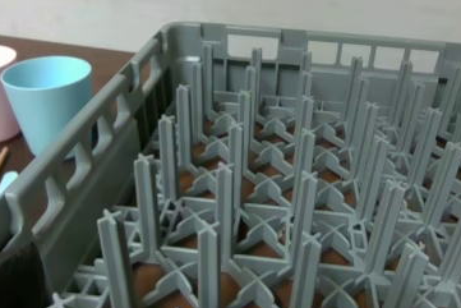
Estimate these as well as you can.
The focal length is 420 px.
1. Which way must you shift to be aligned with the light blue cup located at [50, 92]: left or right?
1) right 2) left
2
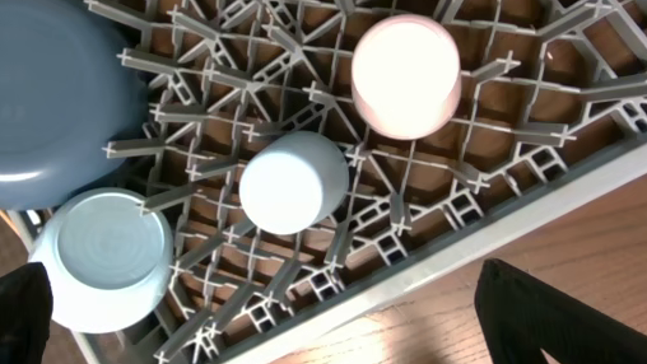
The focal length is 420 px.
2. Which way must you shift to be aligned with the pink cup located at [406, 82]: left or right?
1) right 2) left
1
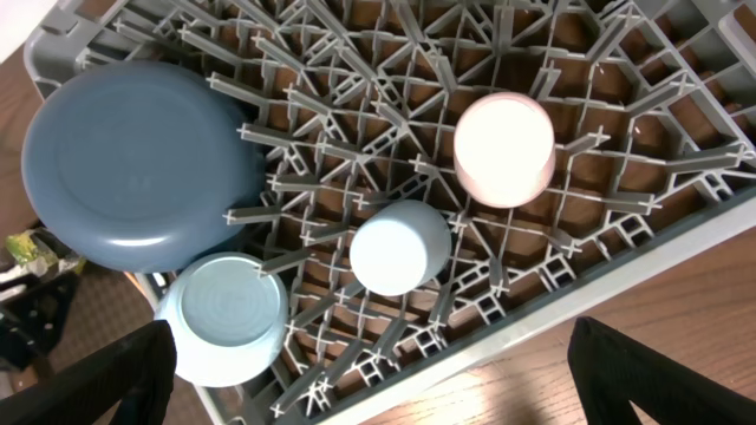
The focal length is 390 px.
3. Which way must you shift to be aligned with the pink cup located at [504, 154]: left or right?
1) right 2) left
1
